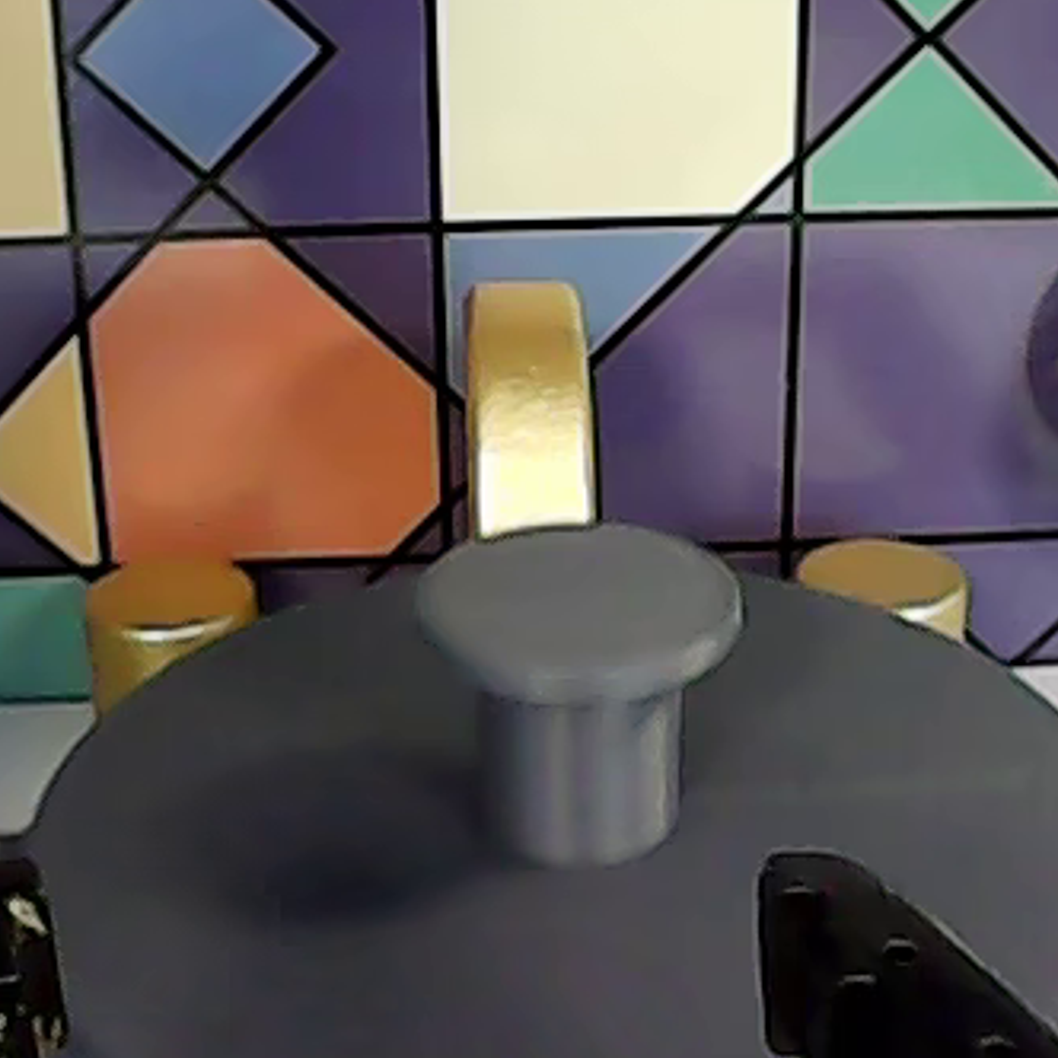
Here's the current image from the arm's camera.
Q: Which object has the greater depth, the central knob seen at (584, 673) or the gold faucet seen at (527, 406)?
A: the gold faucet
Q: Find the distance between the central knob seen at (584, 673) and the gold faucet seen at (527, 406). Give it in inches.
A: roughly 4.3 inches
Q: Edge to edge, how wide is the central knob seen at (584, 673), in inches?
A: roughly 0.8 inches
